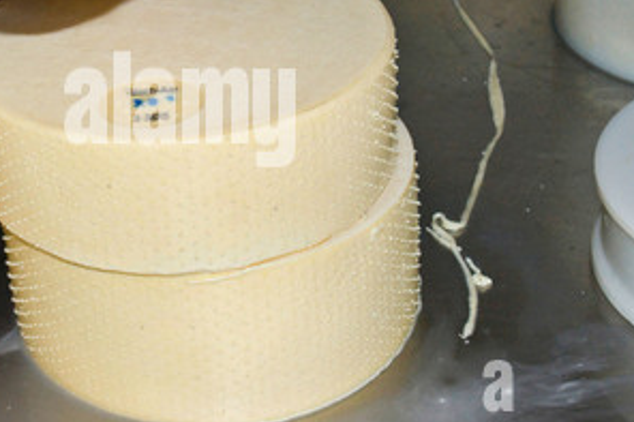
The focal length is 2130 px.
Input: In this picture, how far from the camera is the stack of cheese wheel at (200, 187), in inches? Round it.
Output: 36 inches
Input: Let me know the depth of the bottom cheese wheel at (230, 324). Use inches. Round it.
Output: 37 inches
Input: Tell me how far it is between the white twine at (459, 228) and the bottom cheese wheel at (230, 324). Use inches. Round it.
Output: 7 inches
